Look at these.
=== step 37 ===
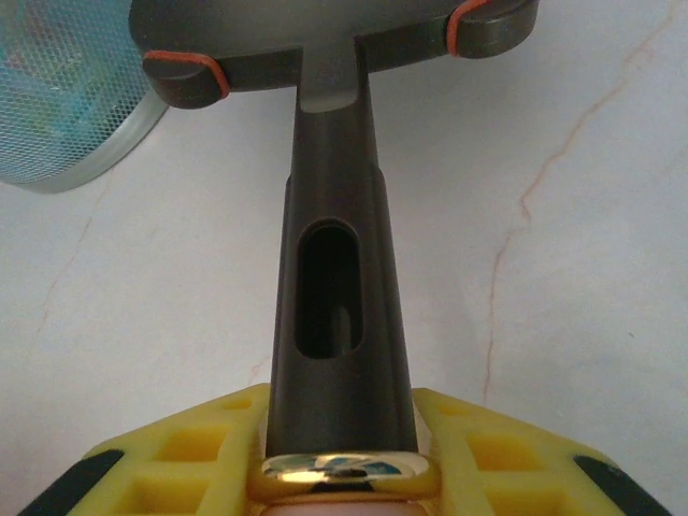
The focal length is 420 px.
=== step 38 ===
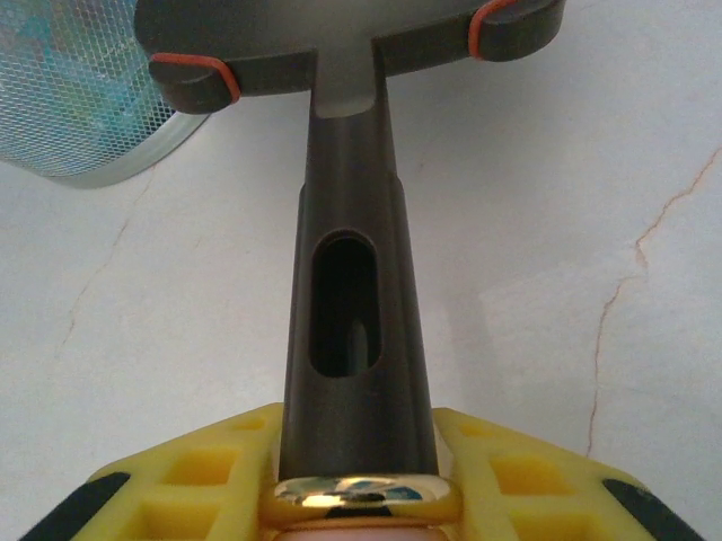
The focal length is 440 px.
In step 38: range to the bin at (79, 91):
8.4 in
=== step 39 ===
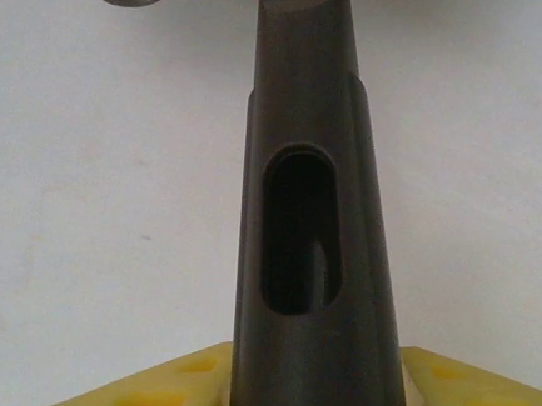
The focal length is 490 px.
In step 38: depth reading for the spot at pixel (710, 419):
5.3 in
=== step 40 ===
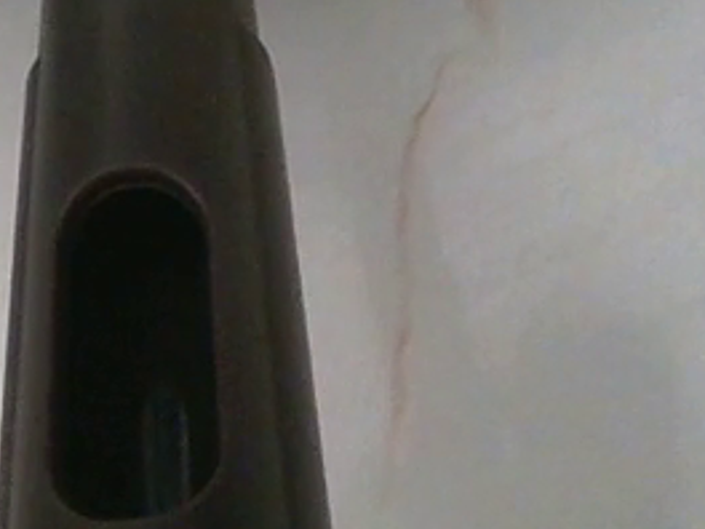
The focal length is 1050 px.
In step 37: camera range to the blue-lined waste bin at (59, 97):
9.1 in
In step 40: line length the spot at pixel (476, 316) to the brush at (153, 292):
4.0 in
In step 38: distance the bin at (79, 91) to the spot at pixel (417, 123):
6.5 in
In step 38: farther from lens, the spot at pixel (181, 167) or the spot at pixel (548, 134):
the spot at pixel (181, 167)
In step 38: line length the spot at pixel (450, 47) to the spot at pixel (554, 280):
3.6 in
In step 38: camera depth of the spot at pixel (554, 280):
6.5 in
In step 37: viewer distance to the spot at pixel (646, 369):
5.6 in
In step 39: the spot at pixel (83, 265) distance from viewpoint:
7.4 in
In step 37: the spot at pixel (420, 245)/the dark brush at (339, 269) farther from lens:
the spot at pixel (420, 245)
